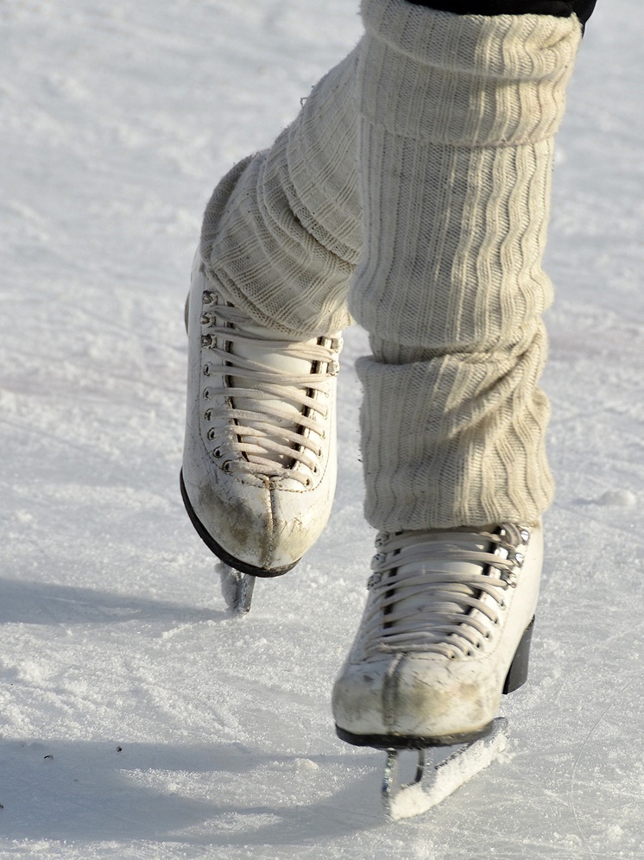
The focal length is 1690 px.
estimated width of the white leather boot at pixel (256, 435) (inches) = 4.0
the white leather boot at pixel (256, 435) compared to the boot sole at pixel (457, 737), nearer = boot sole
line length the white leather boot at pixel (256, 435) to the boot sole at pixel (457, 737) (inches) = 12.0
